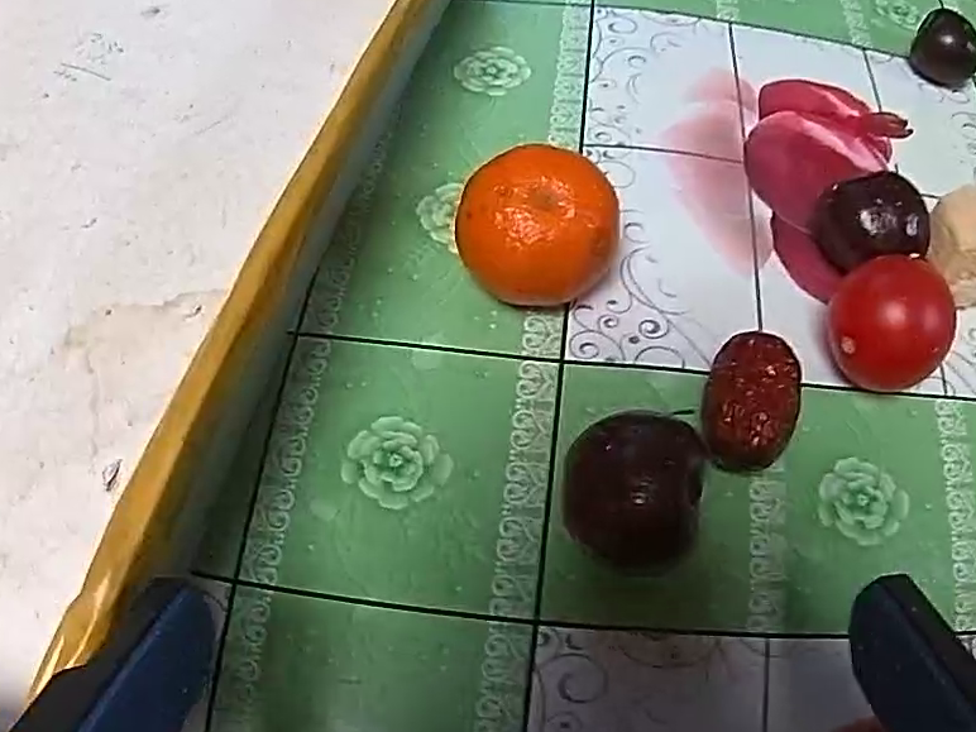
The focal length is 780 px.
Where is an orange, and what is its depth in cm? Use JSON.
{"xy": [536, 218], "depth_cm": 15.8}
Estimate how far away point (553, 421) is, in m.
0.166
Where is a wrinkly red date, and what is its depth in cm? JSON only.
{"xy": [754, 378], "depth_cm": 15.3}
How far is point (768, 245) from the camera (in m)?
0.192
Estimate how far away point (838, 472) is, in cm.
16.2
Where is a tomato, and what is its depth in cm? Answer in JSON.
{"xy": [894, 310], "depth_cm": 15.4}
